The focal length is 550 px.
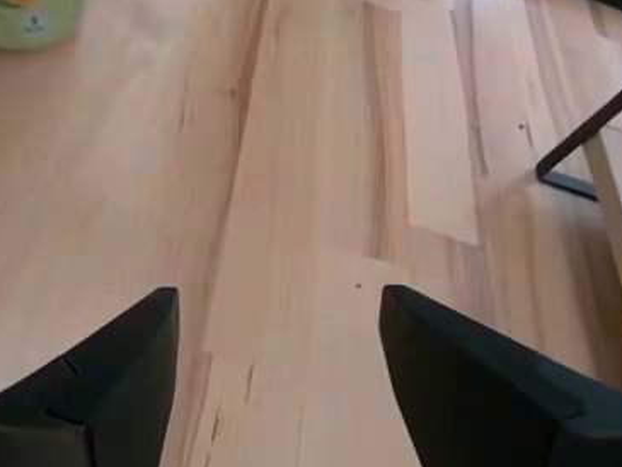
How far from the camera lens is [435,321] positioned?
0.297 feet

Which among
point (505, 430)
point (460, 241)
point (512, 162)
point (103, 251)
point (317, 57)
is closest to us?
point (505, 430)

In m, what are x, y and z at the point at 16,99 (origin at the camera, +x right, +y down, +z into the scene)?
(-0.134, -0.061, 0.232)

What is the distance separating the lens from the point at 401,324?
0.099 metres

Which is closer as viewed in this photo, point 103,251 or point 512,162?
point 103,251

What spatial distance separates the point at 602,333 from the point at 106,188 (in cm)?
26.1

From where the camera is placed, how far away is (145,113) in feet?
0.849

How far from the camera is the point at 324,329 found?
0.792ft

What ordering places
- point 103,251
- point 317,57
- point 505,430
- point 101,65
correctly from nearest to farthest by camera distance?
point 505,430, point 103,251, point 101,65, point 317,57

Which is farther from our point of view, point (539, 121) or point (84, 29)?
point (539, 121)

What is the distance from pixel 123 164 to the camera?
0.240 m

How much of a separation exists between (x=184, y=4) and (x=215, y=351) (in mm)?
204

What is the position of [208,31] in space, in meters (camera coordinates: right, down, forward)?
(-0.058, -0.115, 0.304)

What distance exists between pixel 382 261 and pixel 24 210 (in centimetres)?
16.4

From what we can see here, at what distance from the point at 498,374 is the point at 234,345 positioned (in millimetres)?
161

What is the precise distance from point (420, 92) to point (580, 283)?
5.58 inches

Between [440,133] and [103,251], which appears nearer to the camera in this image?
[103,251]

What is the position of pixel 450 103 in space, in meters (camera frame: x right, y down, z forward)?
(0.087, -0.083, 0.359)

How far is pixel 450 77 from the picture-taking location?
37.3cm

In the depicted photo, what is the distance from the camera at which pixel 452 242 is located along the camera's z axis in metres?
0.299

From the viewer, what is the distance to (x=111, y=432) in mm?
64

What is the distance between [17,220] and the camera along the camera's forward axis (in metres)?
0.207

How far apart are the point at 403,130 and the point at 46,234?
0.677 ft
